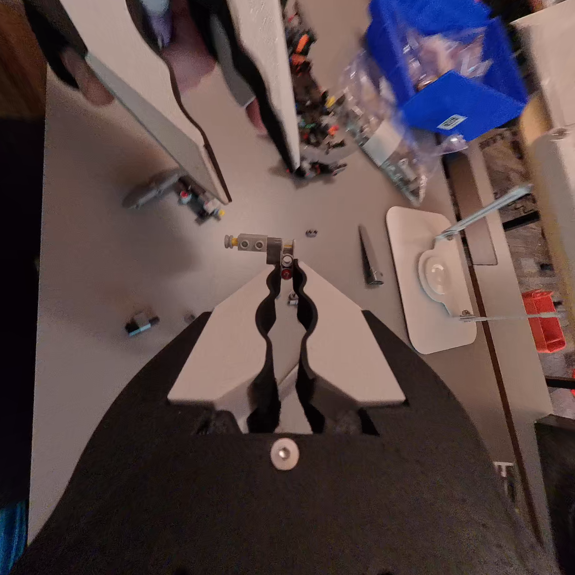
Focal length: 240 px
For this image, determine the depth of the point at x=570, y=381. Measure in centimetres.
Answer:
Close to 141.3 cm.
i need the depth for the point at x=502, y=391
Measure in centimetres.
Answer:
41.9 cm from the camera.
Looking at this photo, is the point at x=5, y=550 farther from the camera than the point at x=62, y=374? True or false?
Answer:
true
